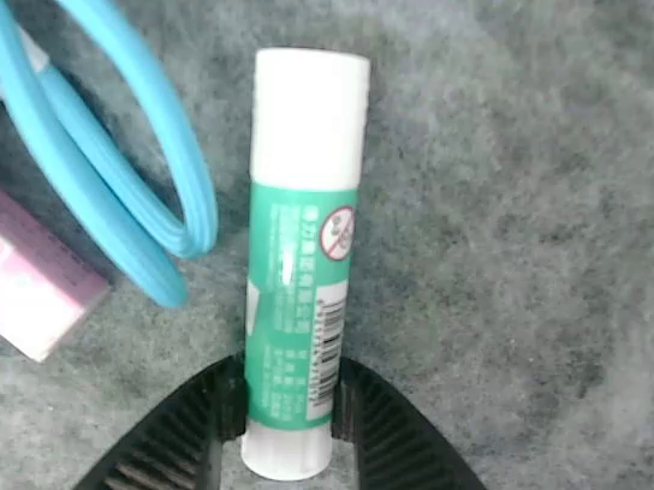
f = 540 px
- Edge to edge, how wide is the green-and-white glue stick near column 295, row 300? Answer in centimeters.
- Around 2.0 centimeters
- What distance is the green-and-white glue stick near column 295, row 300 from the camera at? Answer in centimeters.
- Around 10.5 centimeters
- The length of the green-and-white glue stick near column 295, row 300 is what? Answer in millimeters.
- Around 86 millimeters
